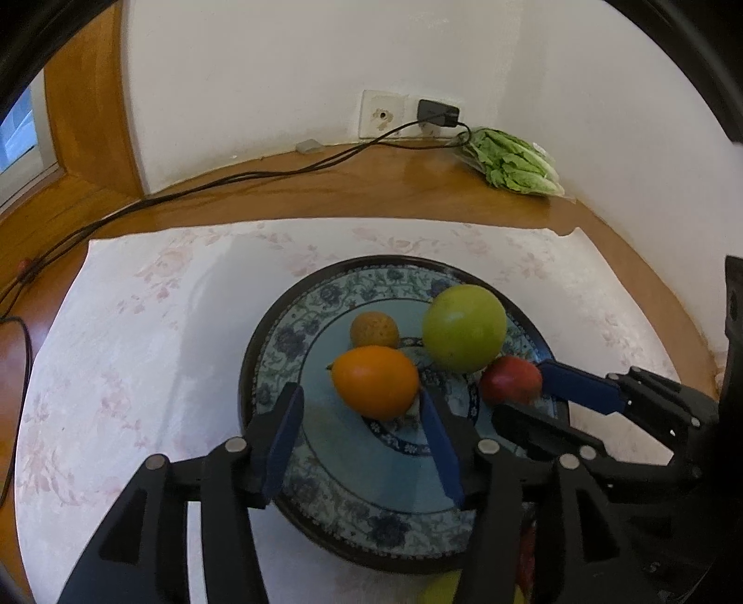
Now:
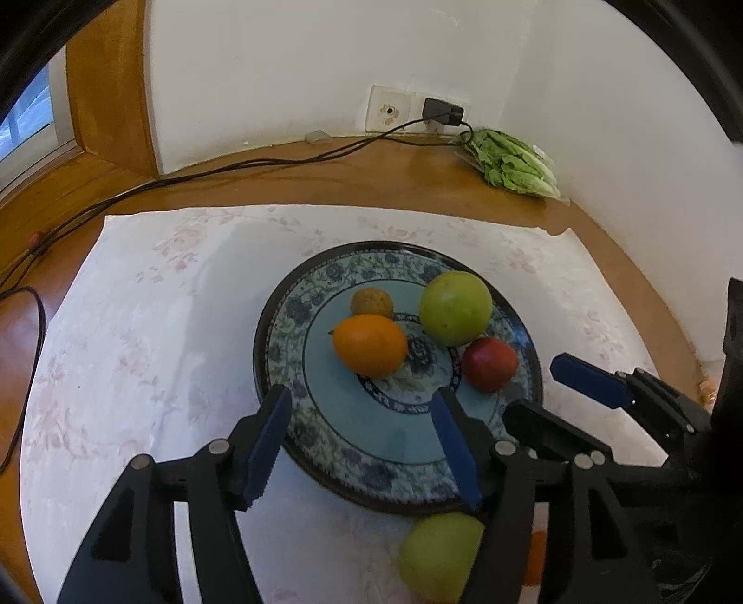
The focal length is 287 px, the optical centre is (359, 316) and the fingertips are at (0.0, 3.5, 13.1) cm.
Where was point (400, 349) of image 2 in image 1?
[409, 380]
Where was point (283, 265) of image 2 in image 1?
[274, 287]
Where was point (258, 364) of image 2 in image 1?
[244, 409]
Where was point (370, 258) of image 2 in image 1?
[370, 275]
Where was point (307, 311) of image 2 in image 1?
[300, 343]
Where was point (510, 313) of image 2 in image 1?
[529, 328]
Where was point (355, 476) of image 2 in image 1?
[363, 534]
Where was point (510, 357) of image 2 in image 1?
[532, 378]
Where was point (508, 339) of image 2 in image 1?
[528, 358]
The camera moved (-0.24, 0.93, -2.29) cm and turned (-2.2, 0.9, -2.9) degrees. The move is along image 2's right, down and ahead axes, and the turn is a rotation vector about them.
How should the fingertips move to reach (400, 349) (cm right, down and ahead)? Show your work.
In image 1: (409, 380)
Lens distortion: too large to triangulate
Estimated depth ≈ 14.3 cm
Right of the camera = (x − centre x) × depth ÷ focal length = (400 − 359) × 14.3 ÷ 287 = 2.0 cm
Down from the camera = (y − centre y) × depth ÷ focal length = (349 − 316) × 14.3 ÷ 287 = 1.6 cm
From the fingertips = (right, down, depth) − fingertips = (2.0, 1.6, 14.3) − (0.0, 3.5, 13.1) = (2.0, -1.9, 1.2) cm
Would the fingertips close on that exact spot? no
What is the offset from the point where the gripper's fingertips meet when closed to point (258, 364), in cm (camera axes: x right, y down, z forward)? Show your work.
In image 1: (244, 409)
Lens distortion: too large to triangulate
Estimated depth ≈ 13.1 cm
Right of the camera ≈ -4.9 cm
Down from the camera ≈ 2.3 cm
From the fingertips = (right, down, depth) − fingertips = (-4.9, 2.3, 13.1) − (0.0, 3.5, 13.1) = (-4.9, -1.2, 0.0) cm
Would the fingertips close on that exact spot? maybe
